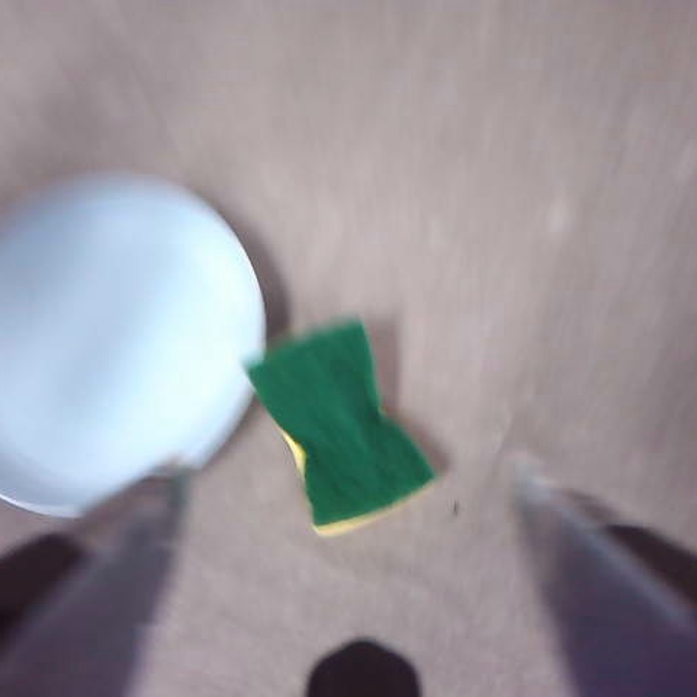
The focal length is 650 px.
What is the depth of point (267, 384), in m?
0.33
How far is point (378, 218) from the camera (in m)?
0.41
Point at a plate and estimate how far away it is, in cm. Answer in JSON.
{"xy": [90, 340], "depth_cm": 39.7}
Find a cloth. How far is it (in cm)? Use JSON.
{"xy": [343, 424], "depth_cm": 33.0}
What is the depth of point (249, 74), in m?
0.46
